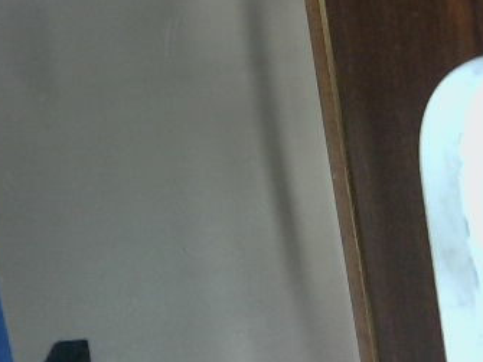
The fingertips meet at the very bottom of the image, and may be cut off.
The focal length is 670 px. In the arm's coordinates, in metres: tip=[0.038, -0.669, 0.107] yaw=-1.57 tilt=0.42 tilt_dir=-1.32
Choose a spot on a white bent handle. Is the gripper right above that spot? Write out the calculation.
White bent handle: pixel (469, 106)
Going straight down, the gripper lands at: (160, 258)
Offset right in the image ~ 0.024 m
Offset up in the image ~ 0.059 m
Image right, in the arm's axes = (cos(yaw), sin(yaw)) = (cos(-1.57), sin(-1.57)) = (0.001, -1.000)
Image up, in the arm's axes = (-sin(yaw), cos(yaw)) = (1.000, 0.001)
Move = offset right * image right + offset up * image up = 0.024 * (0.001, -1.000) + 0.059 * (1.000, 0.001) = (0.059, -0.024) m
Target = tip + move = (0.038, -0.669) + (0.059, -0.024) = (0.097, -0.693) m
Length of the move = sqrt(0.059**2 + (-0.024)**2) = 0.064 m
Lined up (within 0.02 m)? 0.064 >= 0.02, so no
